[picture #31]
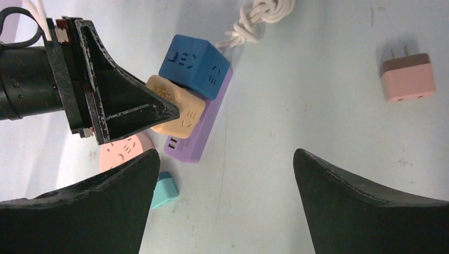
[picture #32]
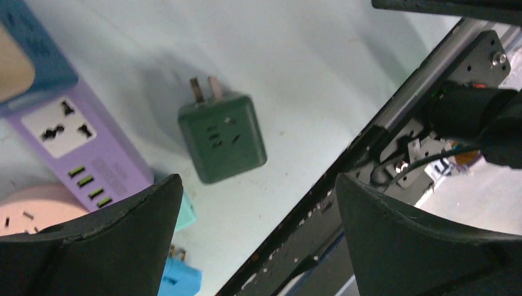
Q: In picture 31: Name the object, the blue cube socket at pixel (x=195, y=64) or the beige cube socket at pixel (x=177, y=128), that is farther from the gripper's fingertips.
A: blue cube socket
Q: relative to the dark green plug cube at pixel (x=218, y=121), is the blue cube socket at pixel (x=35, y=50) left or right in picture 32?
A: left
